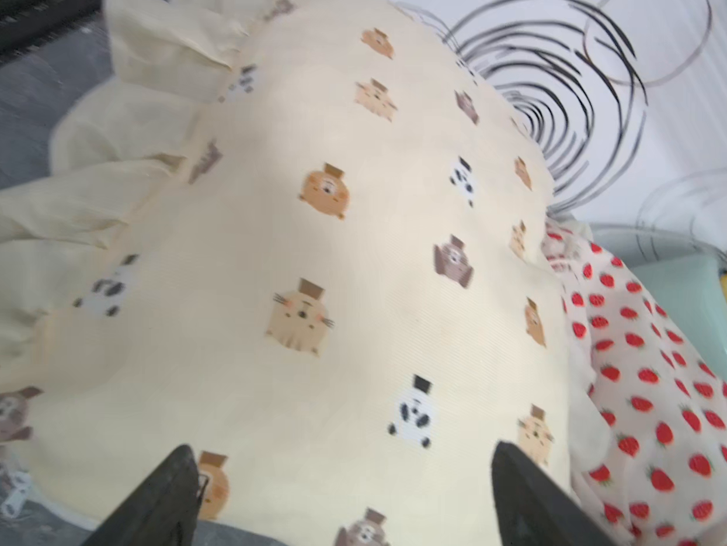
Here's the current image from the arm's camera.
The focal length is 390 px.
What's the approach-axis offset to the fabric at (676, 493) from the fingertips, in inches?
5.3 in

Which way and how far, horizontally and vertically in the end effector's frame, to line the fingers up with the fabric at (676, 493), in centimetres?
27.6 cm to the right / 23.9 cm down

